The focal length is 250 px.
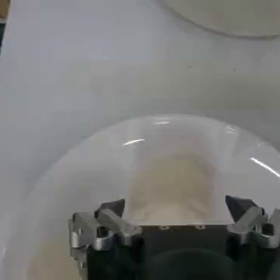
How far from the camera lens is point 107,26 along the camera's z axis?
0.966 feet

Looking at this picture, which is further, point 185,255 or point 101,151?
point 101,151

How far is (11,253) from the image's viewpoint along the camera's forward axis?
23.0 cm

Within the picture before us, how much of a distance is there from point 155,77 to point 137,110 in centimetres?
4.2

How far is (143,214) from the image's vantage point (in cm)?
24.1

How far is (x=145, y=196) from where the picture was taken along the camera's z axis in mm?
244

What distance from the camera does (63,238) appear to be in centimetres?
24.1

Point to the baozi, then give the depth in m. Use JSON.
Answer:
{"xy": [170, 182], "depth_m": 0.243}

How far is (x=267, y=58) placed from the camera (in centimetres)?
26.6

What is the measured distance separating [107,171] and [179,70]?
0.442 ft

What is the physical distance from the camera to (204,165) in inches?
9.44

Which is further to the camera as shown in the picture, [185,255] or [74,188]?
[74,188]

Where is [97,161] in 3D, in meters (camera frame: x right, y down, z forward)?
(-0.041, 0.021, 0.243)

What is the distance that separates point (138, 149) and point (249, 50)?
0.168 metres

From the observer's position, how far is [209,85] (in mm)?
266

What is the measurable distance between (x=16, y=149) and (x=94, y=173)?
0.096 m

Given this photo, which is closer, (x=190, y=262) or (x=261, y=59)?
(x=190, y=262)

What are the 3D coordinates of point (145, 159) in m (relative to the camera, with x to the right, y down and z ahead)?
(0.005, 0.019, 0.245)
